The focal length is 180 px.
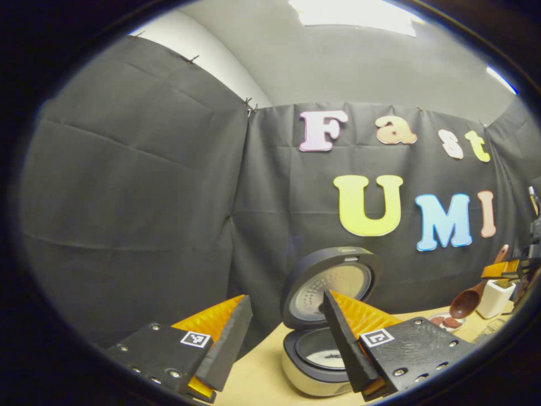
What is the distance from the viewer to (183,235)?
71.1cm

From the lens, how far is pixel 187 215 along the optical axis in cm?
74.7

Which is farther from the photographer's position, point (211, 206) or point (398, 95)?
point (398, 95)

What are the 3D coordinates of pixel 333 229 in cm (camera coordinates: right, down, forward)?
(29.3, 14.3, 79.7)

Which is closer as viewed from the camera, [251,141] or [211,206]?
[211,206]

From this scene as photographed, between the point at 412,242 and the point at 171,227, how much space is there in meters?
1.089

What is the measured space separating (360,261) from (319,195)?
1.897ft

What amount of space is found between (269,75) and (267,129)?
1.924 meters

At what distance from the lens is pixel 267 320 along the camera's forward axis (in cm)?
82.6

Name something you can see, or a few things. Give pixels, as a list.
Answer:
- rice cooker (320, 352)

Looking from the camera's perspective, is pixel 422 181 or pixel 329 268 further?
pixel 422 181

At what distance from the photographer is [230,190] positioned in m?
0.998

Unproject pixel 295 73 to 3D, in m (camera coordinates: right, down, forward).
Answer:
(0.297, -2.150, 1.955)

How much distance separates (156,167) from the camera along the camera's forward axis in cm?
61.7

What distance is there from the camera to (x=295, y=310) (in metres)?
0.355

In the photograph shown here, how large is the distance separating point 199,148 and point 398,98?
271.0 cm

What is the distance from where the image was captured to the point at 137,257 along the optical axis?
0.503 m

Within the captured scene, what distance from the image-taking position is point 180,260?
66.9 cm
